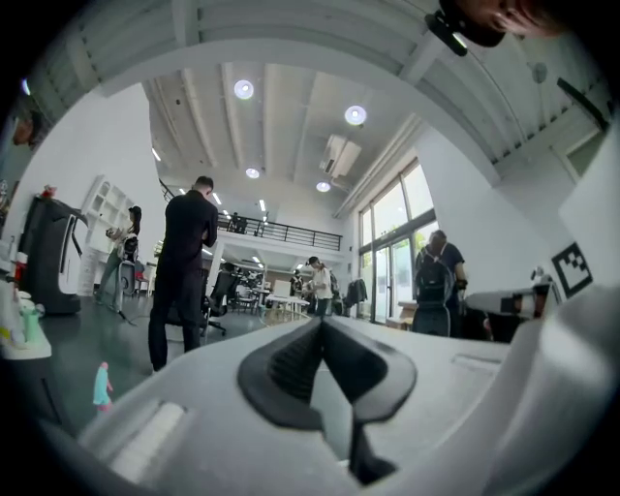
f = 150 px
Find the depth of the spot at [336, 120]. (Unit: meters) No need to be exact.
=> 3.68
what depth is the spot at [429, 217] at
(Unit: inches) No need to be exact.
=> 105
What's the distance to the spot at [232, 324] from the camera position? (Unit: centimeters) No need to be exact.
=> 246
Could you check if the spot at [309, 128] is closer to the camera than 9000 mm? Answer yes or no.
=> yes
